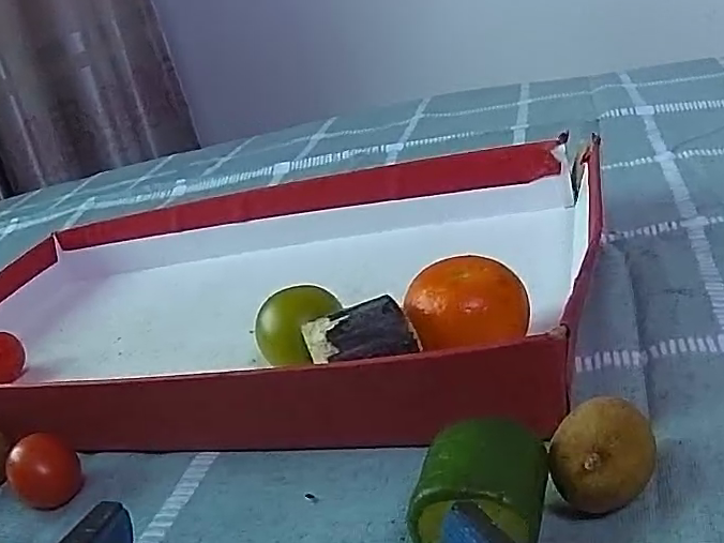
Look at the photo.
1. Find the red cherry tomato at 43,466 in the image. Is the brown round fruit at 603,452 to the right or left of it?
right
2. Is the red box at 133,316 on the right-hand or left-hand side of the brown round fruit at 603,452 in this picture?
left
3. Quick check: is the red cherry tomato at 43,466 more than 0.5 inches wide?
yes
